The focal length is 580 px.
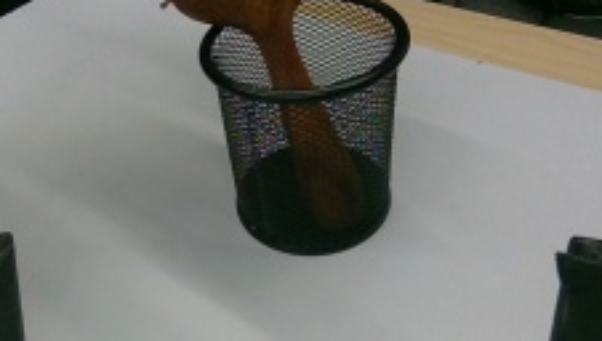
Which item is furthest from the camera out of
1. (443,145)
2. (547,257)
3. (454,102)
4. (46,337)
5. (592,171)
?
(454,102)

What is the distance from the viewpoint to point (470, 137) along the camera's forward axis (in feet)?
1.160

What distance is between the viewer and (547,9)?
5.691ft

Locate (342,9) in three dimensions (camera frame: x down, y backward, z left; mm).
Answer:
(-75, -285, -18)

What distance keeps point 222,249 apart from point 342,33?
0.123m

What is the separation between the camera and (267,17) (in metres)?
0.266

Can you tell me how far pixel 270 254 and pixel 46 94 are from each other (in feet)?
0.784

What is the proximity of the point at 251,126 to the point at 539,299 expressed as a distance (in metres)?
0.148

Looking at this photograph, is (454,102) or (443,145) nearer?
(443,145)

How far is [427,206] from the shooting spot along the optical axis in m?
0.312

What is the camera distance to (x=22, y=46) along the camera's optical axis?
477 millimetres

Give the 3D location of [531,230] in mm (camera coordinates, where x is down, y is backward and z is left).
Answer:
(30, -296, -111)

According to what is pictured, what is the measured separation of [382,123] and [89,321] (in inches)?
6.51

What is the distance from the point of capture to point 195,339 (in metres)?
0.257

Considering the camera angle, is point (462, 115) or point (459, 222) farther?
point (462, 115)

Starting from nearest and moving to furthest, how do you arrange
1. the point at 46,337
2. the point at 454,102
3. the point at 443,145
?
the point at 46,337 → the point at 443,145 → the point at 454,102

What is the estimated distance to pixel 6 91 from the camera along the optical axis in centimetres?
42.7

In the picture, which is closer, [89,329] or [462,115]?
[89,329]

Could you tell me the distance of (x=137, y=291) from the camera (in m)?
0.278

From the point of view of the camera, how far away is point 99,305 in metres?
0.274

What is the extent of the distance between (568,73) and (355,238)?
23.0cm

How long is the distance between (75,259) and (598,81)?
0.359 metres

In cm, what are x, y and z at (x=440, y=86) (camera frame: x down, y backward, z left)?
(-5.3, -39.5, -8.9)
